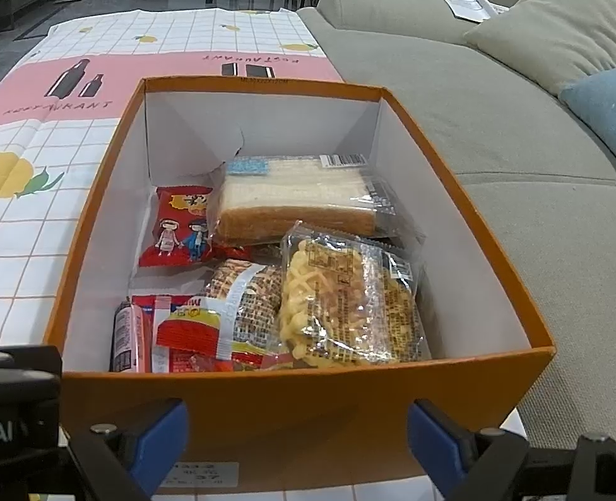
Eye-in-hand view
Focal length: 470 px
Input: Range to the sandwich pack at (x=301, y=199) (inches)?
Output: 12.6 inches
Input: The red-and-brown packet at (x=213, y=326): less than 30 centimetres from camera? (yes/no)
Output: yes
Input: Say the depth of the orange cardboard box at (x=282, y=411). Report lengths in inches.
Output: 6.5 inches
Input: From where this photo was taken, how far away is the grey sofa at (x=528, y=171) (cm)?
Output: 54.6 centimetres
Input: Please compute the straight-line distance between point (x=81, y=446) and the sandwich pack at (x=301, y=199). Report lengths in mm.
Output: 256 millimetres
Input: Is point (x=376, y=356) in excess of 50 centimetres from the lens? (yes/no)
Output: no
